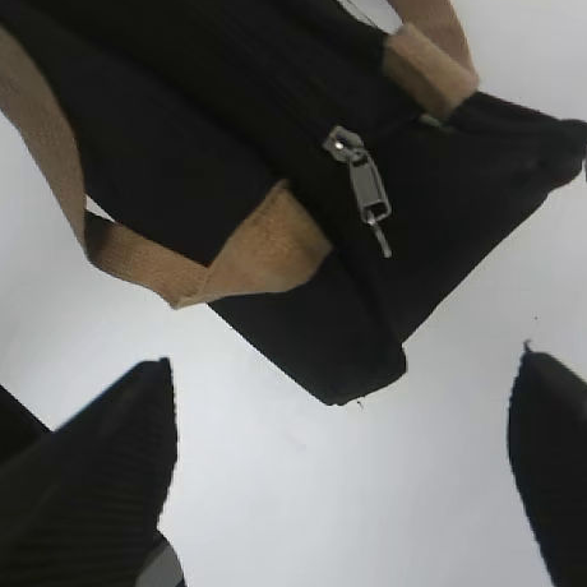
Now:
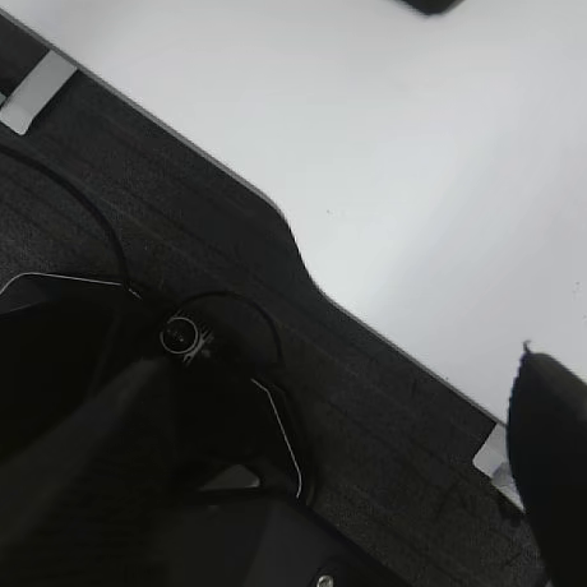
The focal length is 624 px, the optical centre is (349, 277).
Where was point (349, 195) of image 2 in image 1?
[228, 539]
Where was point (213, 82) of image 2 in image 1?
hidden
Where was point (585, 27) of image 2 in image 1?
[458, 412]
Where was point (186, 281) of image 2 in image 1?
hidden
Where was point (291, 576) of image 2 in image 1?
out of view
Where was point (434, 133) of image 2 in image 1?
[310, 492]
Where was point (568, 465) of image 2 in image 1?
on the gripper
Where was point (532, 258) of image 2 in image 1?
out of view
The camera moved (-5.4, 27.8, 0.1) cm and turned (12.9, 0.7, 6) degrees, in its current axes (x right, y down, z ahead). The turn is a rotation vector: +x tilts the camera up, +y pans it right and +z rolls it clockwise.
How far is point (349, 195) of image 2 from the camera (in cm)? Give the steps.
In image 1: (228, 539)
Lens distortion: small
With the camera's turn undone = (228, 539) rotated by (-12.9, -0.7, -6) degrees = (243, 740)
Parallax in y = 740 - 195 = 545 px
Pixels from centre = 740 - 277 = 463 px
Depth = (focal length · move down - pixels from centre · move ahead) / parallax = (624 · 27.8 - 463 · 0.1) / 545 = (17347.2 - 46.3) / 545 = 17300.9 / 545 = 31.7 cm
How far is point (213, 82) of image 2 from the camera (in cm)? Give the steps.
In image 1: hidden, so can't triangulate
Depth by eye ≈ 33.3 cm
